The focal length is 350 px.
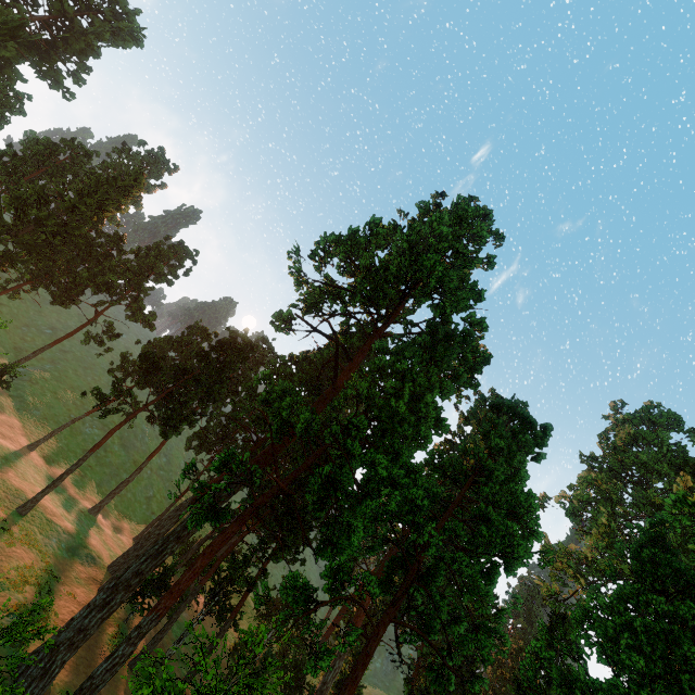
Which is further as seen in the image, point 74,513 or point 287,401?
point 74,513

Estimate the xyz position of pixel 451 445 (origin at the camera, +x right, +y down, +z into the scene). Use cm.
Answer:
(1265, 1198, 4238)

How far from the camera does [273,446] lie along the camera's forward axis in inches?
717

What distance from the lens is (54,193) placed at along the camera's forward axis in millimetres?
51750

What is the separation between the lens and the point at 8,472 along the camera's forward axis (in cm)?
3078

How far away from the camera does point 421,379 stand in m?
21.0

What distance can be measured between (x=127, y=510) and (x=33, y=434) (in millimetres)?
15694

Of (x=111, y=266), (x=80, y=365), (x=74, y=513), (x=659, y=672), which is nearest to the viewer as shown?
(x=659, y=672)

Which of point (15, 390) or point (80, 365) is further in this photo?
point (80, 365)

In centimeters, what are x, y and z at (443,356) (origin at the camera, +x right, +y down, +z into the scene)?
(662, 64, 2394)

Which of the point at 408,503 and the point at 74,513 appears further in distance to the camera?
the point at 74,513

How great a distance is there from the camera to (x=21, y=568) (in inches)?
926

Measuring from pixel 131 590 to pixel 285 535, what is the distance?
1419 centimetres

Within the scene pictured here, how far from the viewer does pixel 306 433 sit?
19.5 meters

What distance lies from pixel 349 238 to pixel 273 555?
2670 centimetres

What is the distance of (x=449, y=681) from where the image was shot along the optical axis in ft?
55.9

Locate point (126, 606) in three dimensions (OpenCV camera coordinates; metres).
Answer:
(-19.12, 22.41, 30.06)

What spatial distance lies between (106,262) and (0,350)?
22272 mm

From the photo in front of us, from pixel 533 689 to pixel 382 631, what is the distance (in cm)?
625

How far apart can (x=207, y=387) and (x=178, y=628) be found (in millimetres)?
24641

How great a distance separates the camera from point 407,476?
62.4 feet

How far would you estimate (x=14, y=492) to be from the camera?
29.1m

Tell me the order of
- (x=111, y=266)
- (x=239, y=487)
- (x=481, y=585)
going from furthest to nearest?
1. (x=111, y=266)
2. (x=239, y=487)
3. (x=481, y=585)
